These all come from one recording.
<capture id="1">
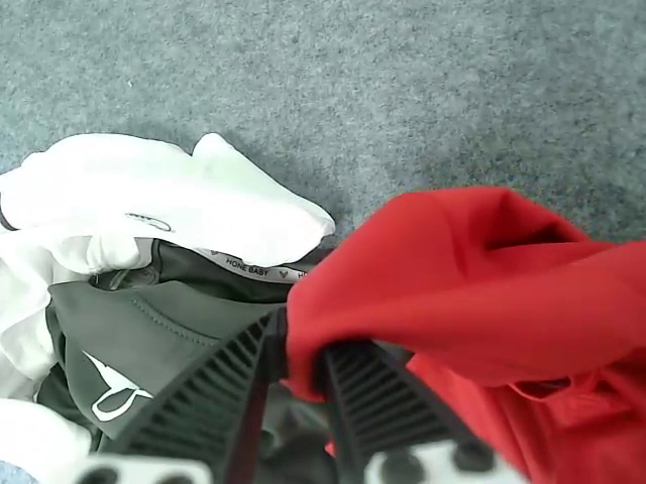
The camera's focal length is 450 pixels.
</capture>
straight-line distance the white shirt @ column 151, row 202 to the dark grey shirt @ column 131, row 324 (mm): 59
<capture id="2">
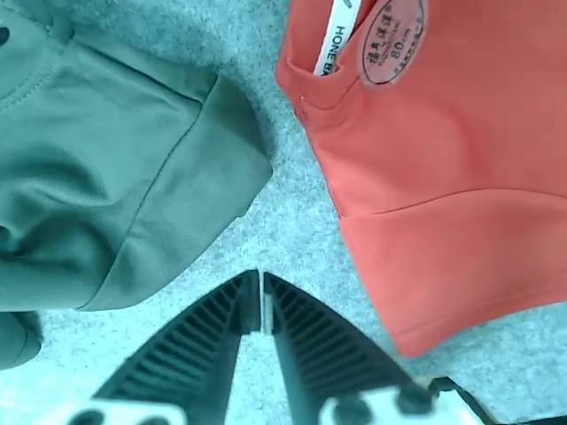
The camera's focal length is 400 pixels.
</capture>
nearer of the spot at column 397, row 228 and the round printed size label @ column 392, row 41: round printed size label @ column 392, row 41
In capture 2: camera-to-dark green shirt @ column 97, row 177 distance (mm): 162
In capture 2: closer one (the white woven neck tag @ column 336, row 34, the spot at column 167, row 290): white woven neck tag @ column 336, row 34
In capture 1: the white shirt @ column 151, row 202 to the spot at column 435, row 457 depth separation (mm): 128
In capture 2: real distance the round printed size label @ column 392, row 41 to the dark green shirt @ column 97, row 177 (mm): 130
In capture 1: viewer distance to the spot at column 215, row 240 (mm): 216
